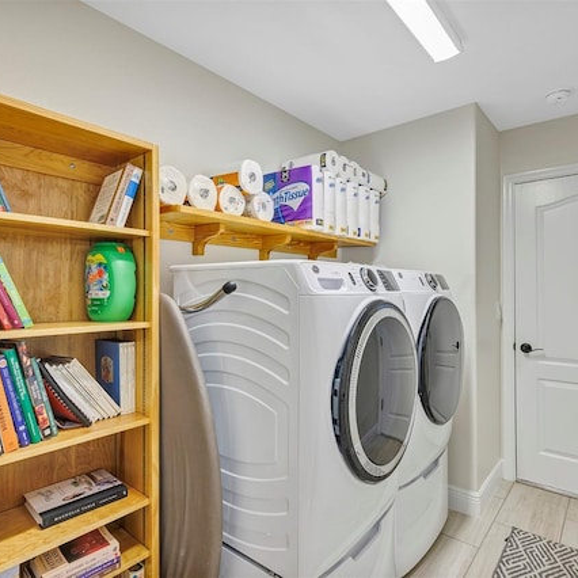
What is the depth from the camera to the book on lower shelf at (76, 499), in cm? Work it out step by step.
Opposite edges: (29, 513), (119, 479)
Physical size parallel to the image plane ≈ 33.1 cm
Apparent size = sqrt((119 - 29)^2 + (513 - 479)^2) = 96 px
Focal length ≈ 400 px
Depth = focal length * physical size / apparent size = 400 * 33.1 / 96 = 137.9 cm
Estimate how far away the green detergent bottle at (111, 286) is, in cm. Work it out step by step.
Opposite edges: (109, 240), (109, 322)
Physical size parallel to the image plane ≈ 29.0 cm
Apparent size = 322 - 240 = 82 px
Depth = focal length * physical size / apparent size = 400 * 29.0 / 82 = 141.5 cm
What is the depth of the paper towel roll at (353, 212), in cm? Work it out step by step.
Opposite edges: (352, 181), (352, 237)
Physical size parallel to the image plane ≈ 34.4 cm
Apparent size = 237 - 181 = 56 px
Depth = focal length * physical size / apparent size = 400 * 34.4 / 56 = 245.7 cm
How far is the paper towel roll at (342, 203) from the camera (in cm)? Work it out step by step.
Opposite edges: (341, 177), (341, 235)
Physical size parallel to the image plane ≈ 33.8 cm
Apparent size = 235 - 177 = 58 px
Depth = focal length * physical size / apparent size = 400 * 33.8 / 58 = 233.1 cm
